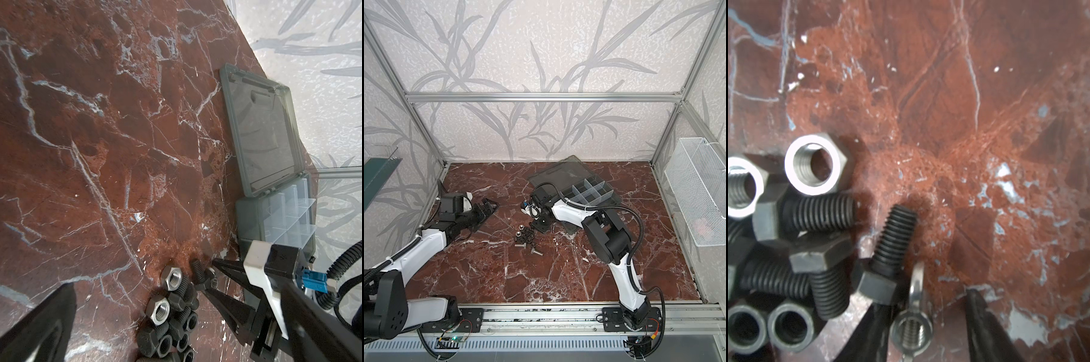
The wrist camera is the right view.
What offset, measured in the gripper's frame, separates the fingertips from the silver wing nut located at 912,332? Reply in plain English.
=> In the end effector's own frame, reaching the silver wing nut located at 912,332 takes a move of 0.005 metres left, 0.002 metres down and 0.013 metres back.
